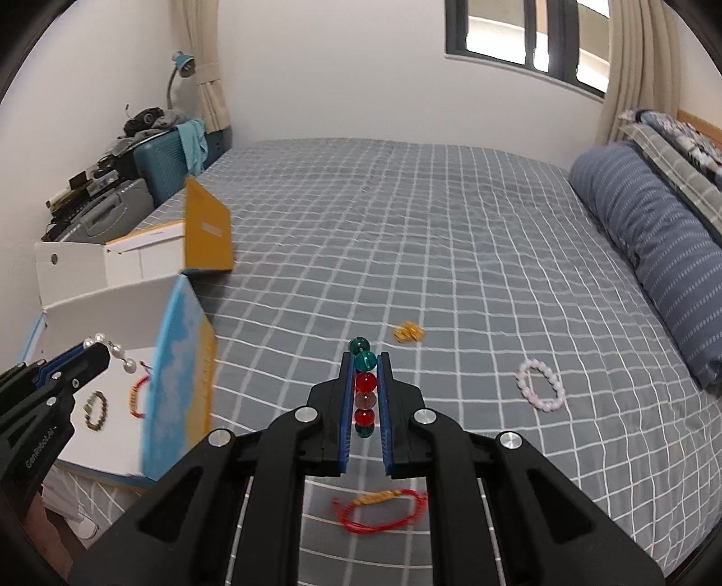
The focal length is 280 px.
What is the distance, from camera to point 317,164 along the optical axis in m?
0.888

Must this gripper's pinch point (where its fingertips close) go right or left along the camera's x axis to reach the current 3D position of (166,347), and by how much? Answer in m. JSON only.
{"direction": "left", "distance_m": 0.191}

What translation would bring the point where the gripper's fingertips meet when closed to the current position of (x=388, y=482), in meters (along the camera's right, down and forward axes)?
(0.018, 0.146, 0.094)

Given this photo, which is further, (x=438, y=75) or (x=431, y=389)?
(x=438, y=75)

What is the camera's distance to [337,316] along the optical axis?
1.294ft

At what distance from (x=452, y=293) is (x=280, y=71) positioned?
45.34 inches

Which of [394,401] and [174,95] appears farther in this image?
[174,95]

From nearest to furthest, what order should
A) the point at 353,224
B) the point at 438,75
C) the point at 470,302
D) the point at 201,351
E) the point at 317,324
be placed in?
1. the point at 201,351
2. the point at 317,324
3. the point at 470,302
4. the point at 353,224
5. the point at 438,75

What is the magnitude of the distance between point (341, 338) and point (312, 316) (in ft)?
0.198

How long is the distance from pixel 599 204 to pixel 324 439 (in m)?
0.966

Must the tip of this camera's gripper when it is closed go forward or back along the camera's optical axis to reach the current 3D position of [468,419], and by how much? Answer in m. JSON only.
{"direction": "forward", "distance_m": 0.139}

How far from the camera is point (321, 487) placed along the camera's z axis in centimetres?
22.0

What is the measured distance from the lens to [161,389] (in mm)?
180

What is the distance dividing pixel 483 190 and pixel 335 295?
61.0 cm

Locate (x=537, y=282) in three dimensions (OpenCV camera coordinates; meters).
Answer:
(0.320, -0.021, 0.459)

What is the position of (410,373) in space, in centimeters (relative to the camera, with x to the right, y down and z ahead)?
(5.0, 9.5, 31.9)

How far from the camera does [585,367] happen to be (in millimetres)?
302

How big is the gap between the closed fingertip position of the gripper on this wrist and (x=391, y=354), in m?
0.218

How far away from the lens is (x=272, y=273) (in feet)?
1.549

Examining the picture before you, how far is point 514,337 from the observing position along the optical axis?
35.8 cm

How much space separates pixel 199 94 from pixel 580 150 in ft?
5.485

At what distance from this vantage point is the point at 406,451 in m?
0.065

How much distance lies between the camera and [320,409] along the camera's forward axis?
0.263ft

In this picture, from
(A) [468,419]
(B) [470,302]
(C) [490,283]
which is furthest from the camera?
(C) [490,283]

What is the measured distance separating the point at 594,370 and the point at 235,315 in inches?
21.37

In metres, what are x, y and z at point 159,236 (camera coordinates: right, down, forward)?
(-0.435, -0.117, 0.450)

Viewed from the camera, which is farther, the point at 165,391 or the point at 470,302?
the point at 470,302
